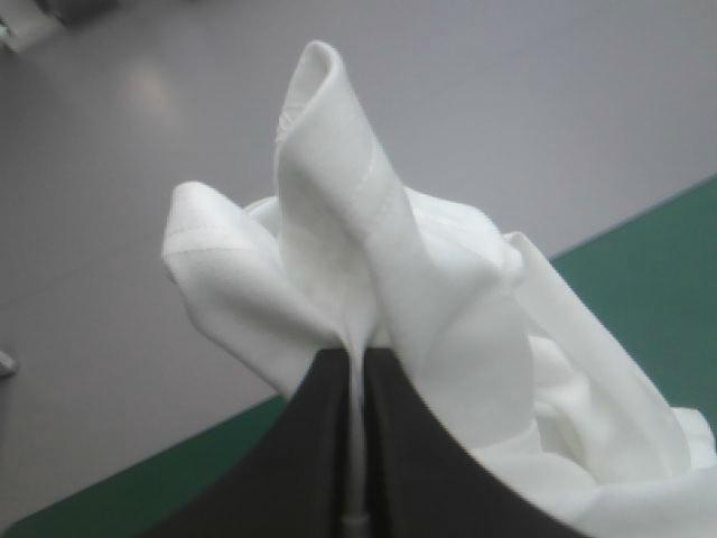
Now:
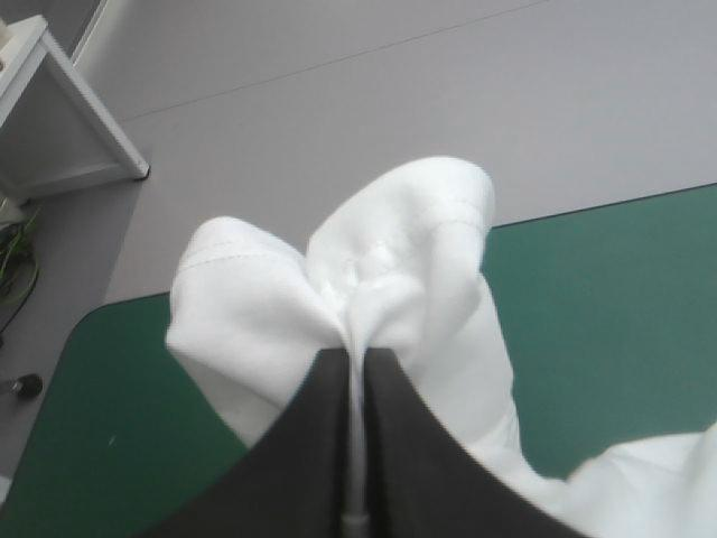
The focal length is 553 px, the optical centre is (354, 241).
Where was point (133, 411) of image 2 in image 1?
out of view
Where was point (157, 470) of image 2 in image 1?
out of view
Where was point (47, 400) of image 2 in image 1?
out of view
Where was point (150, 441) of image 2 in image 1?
out of view
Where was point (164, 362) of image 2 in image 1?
out of view
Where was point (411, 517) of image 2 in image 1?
on the gripper
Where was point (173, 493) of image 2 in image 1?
out of view
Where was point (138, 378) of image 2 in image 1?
out of view
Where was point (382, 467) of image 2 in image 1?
on the gripper
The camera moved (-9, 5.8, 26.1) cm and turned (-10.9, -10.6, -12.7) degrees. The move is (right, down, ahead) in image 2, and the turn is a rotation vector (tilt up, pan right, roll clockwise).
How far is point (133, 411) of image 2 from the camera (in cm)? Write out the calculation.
Match in image 1: out of view, so can't triangulate
Depth ≈ 42.2 cm
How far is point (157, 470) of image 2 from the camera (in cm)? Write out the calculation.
Match in image 1: out of view, so can't triangulate
Depth ≈ 38.4 cm
